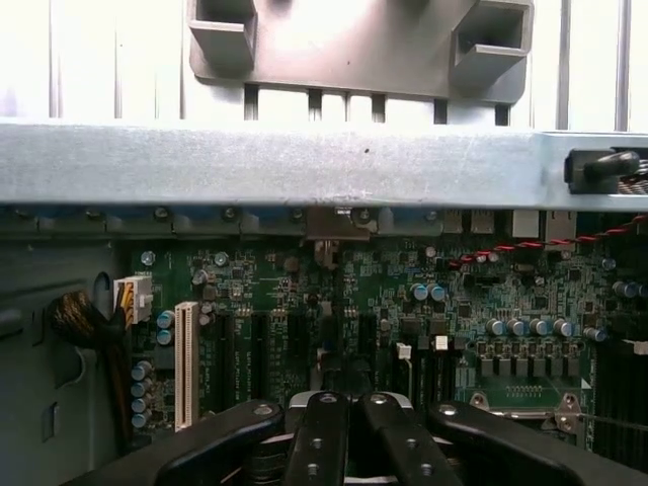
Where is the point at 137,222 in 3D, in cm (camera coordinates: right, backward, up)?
(-5.6, -11.9, 0.8)

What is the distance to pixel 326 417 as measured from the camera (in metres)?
0.097

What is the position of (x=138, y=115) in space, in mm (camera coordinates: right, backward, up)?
(-114, -243, 81)

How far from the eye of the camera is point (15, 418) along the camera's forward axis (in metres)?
0.150

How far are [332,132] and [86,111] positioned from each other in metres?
0.227

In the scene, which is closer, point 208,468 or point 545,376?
point 208,468

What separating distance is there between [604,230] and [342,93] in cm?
17.8

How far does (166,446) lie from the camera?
0.084 meters

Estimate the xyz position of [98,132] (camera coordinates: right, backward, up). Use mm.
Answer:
(-44, -78, 23)

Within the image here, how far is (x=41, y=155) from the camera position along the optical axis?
7.8 centimetres

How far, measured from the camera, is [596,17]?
25.5cm

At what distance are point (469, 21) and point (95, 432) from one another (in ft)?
0.978

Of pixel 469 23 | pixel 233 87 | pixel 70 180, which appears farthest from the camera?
pixel 233 87

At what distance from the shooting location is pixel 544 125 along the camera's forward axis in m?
0.254

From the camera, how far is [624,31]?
0.840 ft

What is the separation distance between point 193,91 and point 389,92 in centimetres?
12.0

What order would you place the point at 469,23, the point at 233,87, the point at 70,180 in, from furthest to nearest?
the point at 233,87 > the point at 469,23 > the point at 70,180

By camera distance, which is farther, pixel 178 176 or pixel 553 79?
pixel 553 79

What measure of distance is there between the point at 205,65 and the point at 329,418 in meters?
0.220

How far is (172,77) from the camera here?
245 millimetres

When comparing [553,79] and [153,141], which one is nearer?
[153,141]

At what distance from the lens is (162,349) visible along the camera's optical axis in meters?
0.224

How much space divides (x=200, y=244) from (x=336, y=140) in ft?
0.546
